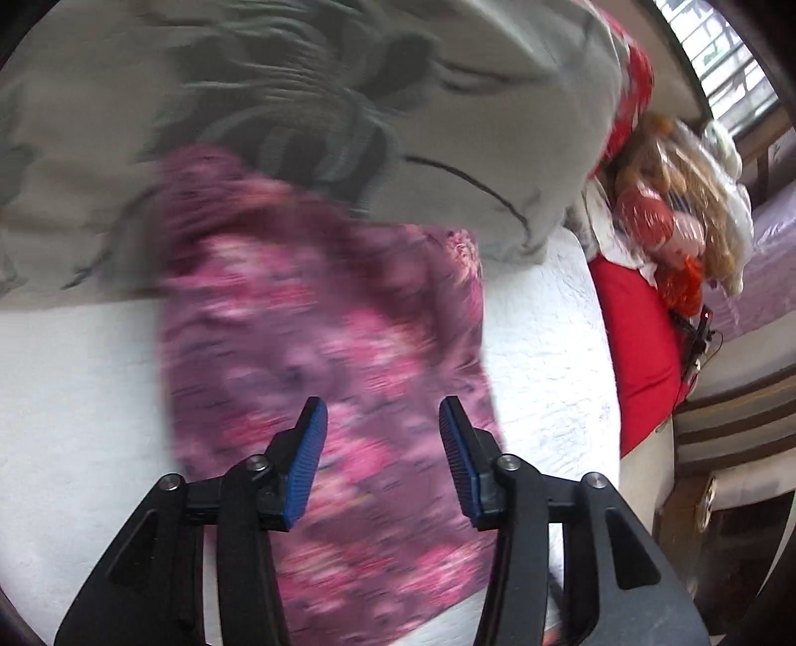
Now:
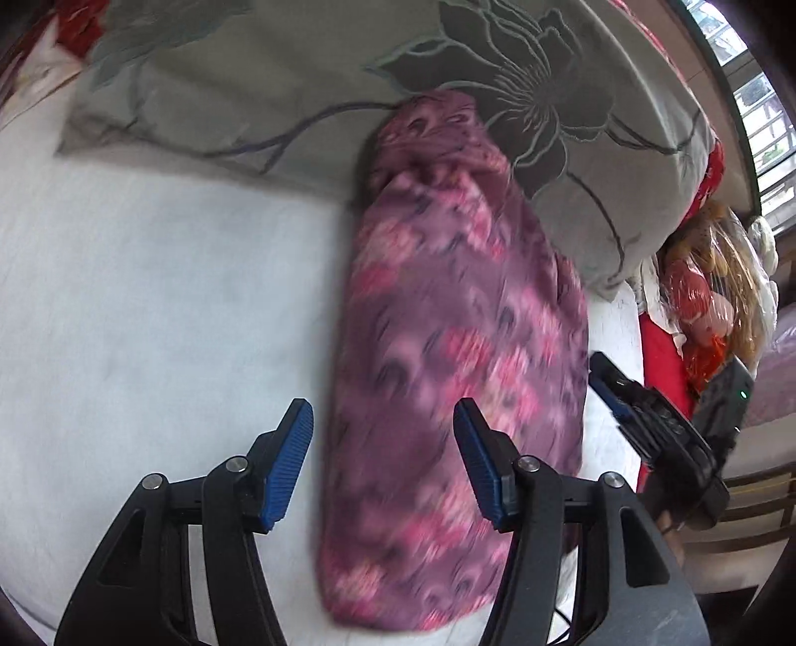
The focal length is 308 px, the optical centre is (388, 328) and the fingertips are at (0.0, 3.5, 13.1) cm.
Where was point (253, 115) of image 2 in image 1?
[78, 243]
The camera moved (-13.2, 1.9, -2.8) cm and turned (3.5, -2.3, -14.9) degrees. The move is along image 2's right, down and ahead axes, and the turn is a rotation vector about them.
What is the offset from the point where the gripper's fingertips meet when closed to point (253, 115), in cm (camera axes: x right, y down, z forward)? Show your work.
Match in image 1: (78, 243)
Lens distortion: too large to triangulate
Depth: about 12.6 cm
Right of the camera: about -7.4 cm
Down from the camera: about -11.7 cm
From the fingertips = (right, down, depth) - fingertips = (-7.4, -11.7, 12.6) - (0.0, 3.5, 13.1) = (-7.4, -15.2, -0.5) cm
Between the fingers? no
